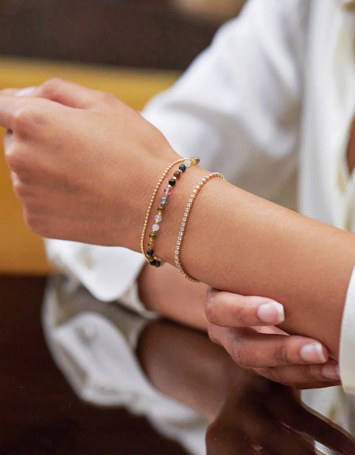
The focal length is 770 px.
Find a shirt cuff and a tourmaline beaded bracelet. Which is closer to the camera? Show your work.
Shirt cuff: at (101, 270), depth ≈ 49.0 cm
Tourmaline beaded bracelet: at (161, 207), depth ≈ 36.3 cm
Comparison: 36.3 < 49.0
Answer: tourmaline beaded bracelet
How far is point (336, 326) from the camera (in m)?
0.327
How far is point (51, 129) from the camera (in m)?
0.380
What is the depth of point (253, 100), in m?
0.582
